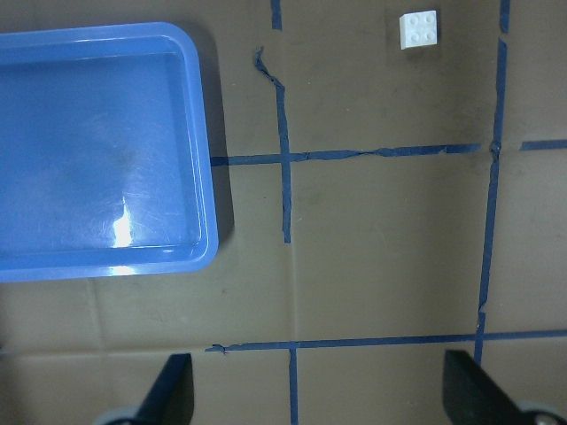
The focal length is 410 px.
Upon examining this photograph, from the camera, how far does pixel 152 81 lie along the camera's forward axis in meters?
0.44

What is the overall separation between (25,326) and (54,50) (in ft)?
1.12

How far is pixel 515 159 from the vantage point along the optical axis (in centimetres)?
46.5

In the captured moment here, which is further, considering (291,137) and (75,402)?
(75,402)

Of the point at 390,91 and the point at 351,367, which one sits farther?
the point at 351,367

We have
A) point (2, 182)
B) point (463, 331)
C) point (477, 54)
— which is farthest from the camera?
point (463, 331)

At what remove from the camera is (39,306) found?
1.679ft

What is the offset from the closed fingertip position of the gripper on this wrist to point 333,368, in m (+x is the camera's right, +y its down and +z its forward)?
(0.047, 0.147, 0.372)

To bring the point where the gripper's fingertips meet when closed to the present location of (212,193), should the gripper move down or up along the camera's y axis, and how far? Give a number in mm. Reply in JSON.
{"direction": "up", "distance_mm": 78}

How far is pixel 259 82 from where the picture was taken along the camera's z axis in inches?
17.48

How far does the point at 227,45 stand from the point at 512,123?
0.32 m

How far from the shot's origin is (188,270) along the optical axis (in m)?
0.46

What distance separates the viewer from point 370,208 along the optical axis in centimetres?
47.9

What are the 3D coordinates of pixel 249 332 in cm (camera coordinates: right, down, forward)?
(-5.0, 15.6, 51.9)

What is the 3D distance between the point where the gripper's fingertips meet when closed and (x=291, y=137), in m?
0.33

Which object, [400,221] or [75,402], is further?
[75,402]

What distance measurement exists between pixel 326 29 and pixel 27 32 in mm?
301

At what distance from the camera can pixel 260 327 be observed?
0.52 m

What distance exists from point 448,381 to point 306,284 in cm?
36.5

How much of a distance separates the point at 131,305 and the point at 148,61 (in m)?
0.29

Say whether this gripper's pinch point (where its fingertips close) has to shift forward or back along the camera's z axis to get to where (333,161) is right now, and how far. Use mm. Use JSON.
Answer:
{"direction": "forward", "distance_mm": 306}

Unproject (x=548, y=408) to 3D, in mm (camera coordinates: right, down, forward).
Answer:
(350, 268, 546)

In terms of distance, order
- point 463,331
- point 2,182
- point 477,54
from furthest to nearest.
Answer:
point 463,331
point 2,182
point 477,54

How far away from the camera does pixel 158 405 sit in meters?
0.11

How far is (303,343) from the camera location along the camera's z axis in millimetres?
522

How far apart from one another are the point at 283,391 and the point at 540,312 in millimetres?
342

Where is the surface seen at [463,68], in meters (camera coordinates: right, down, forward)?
(0.188, -0.152, 0.440)
